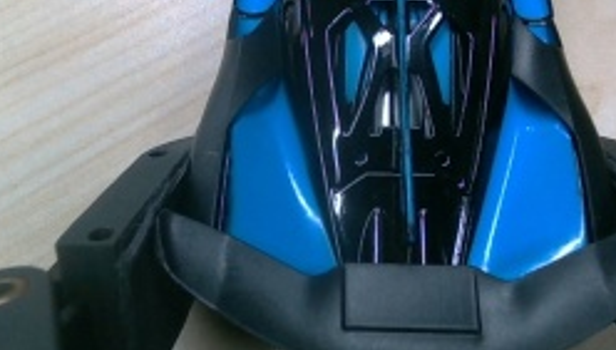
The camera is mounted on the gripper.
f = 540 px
**Camera-to-point at <393, 219> range?**
Around 0.069m.

**How far does the camera sit from the point at <366, 95>?**
0.075m.

**The point at <267, 209> — depth?**
Roughly 0.072m.

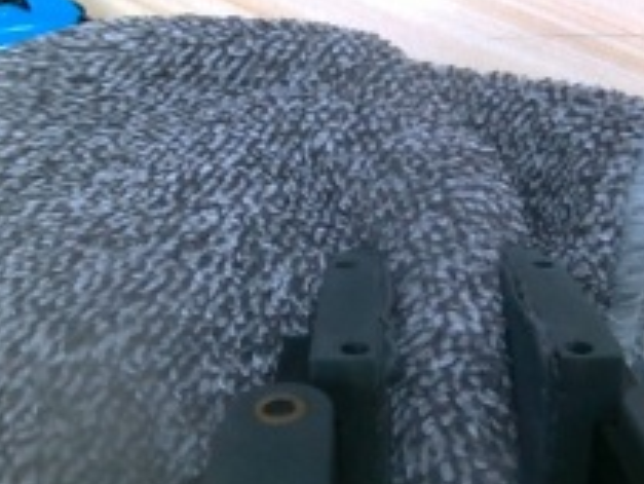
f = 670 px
**Camera-to-point at <257, 94> range?**
Around 0.105m.

**How far does the camera sit from the point at <50, 473>?**
0.074m.

**The point at <426, 229> — depth?**
Roughly 0.090m.

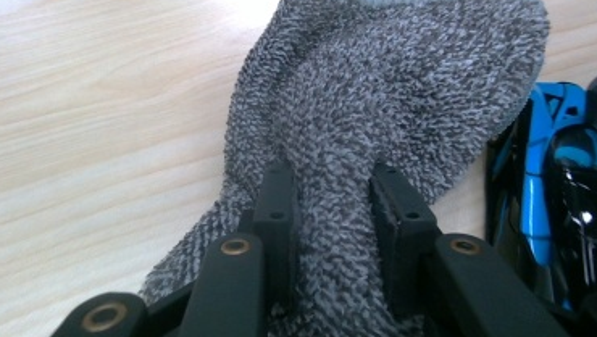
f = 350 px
**Camera-to-point at <513, 50> range?**
Around 0.098m.

**How far does the camera sit from the point at <21, 282>?**
0.124m.

**The point at <166, 137> — depth?**
Roughly 0.155m.

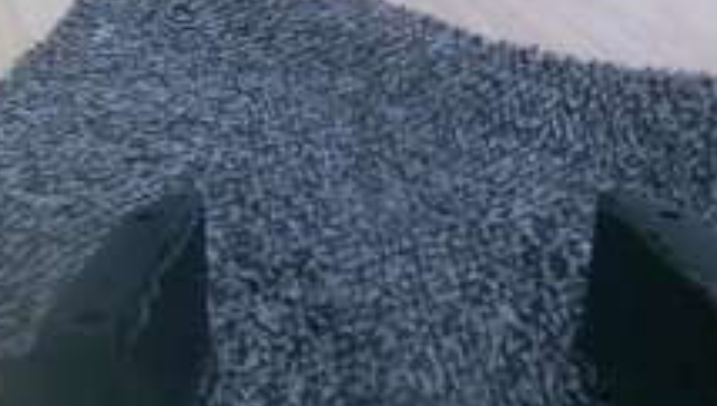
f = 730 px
**Camera-to-point at <222, 196> range?**
Around 0.116m.

**How far does the camera sit from the point at <661, 45>?**
0.169m.

**The point at <467, 38> — depth?**
Roughly 0.146m.

